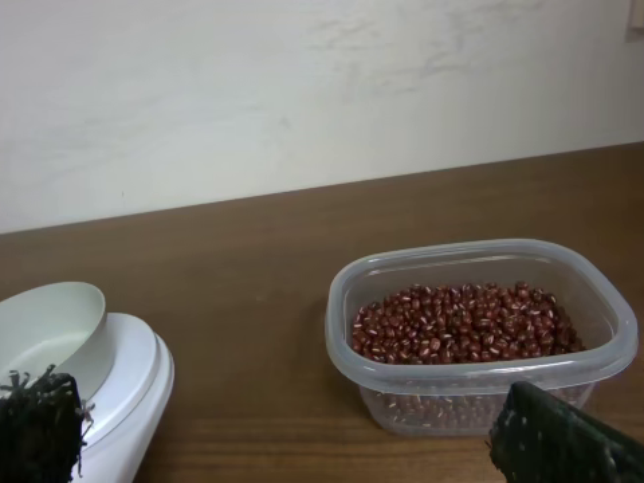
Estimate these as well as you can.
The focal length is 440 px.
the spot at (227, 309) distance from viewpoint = 41.0 cm
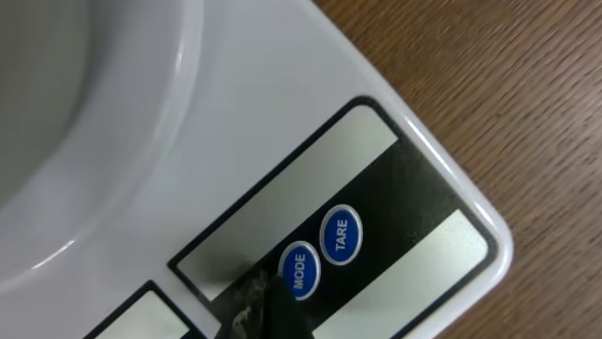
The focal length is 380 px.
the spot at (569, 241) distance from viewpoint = 11.6 cm
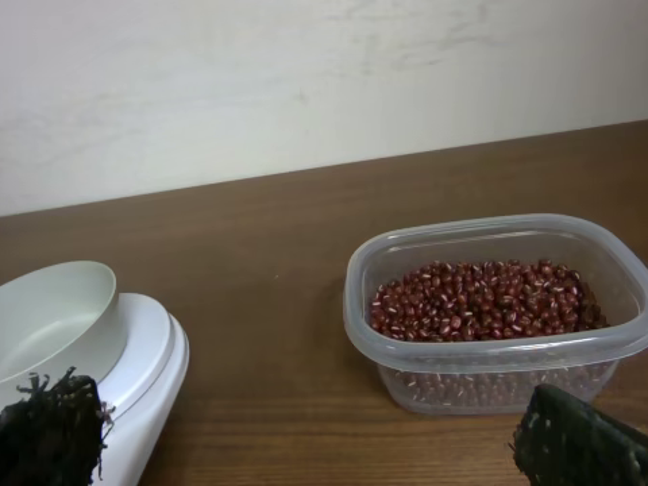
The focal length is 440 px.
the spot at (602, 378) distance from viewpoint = 22.6 cm
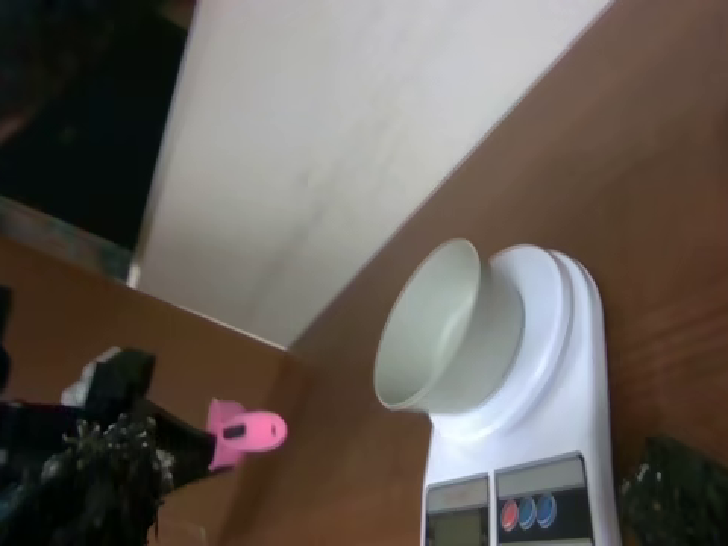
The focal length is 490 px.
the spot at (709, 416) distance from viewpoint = 20.6 cm
